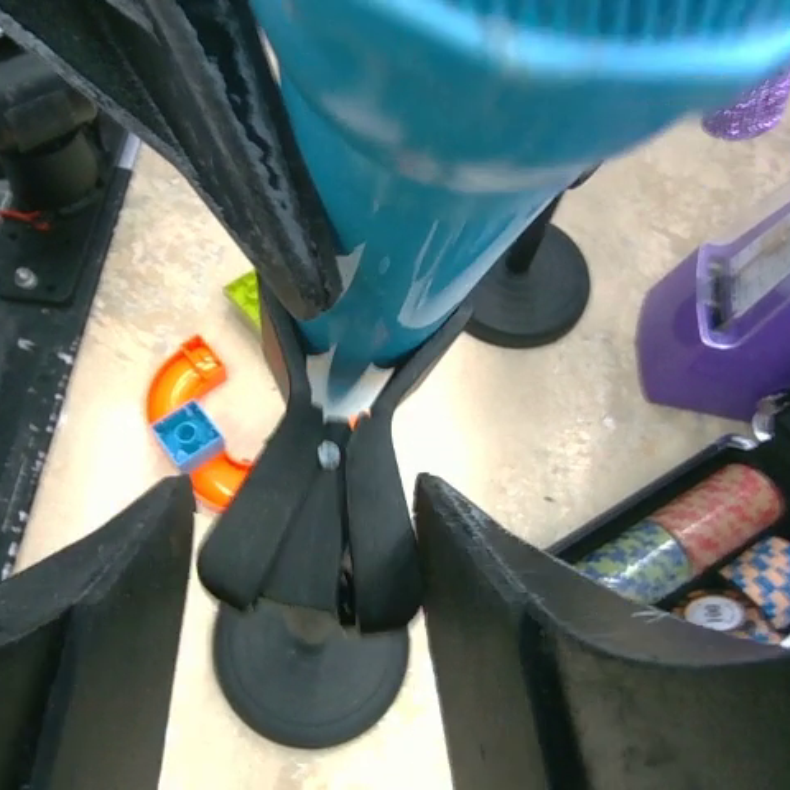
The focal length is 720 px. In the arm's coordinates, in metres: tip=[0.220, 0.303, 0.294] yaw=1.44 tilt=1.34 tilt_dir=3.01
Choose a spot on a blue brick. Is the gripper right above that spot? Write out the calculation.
Blue brick: pixel (190, 436)
Spot straight below the gripper: (298, 531)
Offset right in the picture ≈ -0.067 m
Offset up in the picture ≈ 0.147 m
Picture right, in the arm's axes = (cos(yaw), sin(yaw)) = (cos(1.44), sin(1.44)) = (0.130, 0.991)
Picture up, in the arm's axes = (-sin(yaw), cos(yaw)) = (-0.991, 0.130)
Move = offset right × picture right + offset up × picture up = -0.067 × (0.130, 0.991) + 0.147 × (-0.991, 0.130) = (-0.154, -0.047) m
Target = tip + move = (0.220, 0.303) + (-0.154, -0.047) = (0.066, 0.256) m
Length of the move = √((-0.154)² + (-0.047)²) = 0.161 m
Lined up (within 0.02 m)? 0.161 ≥ 0.02, so no
